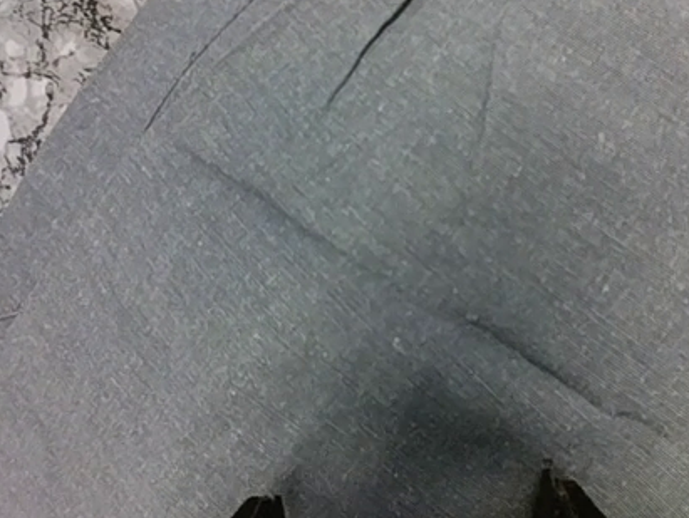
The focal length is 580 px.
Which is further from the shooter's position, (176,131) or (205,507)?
(176,131)

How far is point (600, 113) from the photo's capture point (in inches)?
4.13

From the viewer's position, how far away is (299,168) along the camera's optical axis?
11.9 centimetres

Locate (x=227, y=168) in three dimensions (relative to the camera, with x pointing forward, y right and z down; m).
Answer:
(0.124, -0.026, -0.020)

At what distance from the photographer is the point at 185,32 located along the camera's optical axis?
0.463 ft

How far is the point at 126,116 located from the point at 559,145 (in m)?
0.105

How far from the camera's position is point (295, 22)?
0.430ft

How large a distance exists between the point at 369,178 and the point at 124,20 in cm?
9.6

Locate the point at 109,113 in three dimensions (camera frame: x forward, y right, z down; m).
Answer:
(0.142, -0.063, -0.038)

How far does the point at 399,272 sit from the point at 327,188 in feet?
0.076

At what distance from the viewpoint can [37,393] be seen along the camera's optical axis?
128 millimetres

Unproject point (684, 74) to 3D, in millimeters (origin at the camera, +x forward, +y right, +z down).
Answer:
(101, 71, -38)

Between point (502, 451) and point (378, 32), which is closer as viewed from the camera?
point (502, 451)

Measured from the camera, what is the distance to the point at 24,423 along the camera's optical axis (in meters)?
0.127

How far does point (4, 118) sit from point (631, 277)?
0.179 metres

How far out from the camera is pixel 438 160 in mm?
112

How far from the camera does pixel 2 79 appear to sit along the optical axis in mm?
164

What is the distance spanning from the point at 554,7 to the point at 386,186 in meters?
0.056

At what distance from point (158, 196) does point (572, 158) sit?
90 mm

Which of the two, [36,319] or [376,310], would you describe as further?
[36,319]

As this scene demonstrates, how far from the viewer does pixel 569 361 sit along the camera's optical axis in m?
0.096
